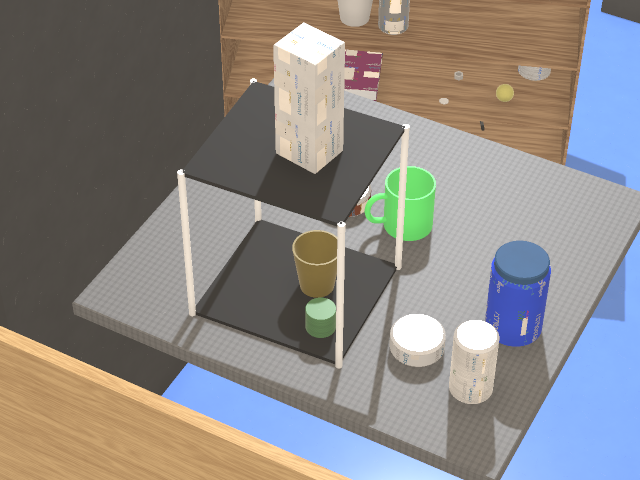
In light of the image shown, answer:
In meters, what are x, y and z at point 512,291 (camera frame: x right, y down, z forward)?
(0.286, 0.077, 2.264)

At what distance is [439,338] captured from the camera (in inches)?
91.27

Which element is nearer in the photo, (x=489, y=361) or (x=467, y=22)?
(x=489, y=361)

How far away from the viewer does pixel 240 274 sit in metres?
2.452

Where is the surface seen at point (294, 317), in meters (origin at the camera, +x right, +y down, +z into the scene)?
(-0.040, 0.122, 2.386)

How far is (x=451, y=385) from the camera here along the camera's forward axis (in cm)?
227.0

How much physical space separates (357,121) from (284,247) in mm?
316

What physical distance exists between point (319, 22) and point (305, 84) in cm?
127.3

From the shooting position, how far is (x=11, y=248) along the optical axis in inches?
97.11

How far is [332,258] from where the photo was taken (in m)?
2.418

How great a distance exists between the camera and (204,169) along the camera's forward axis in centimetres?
219.4

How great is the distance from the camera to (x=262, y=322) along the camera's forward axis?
2378 millimetres

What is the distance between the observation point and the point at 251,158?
2.211 meters

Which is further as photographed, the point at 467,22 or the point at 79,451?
the point at 467,22

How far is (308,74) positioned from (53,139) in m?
0.581

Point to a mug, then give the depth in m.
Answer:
(414, 203), 2.459 m

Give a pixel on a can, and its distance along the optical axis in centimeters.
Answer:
(417, 340), 231.5 centimeters

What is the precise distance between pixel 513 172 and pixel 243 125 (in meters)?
0.589

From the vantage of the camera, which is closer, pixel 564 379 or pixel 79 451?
pixel 79 451
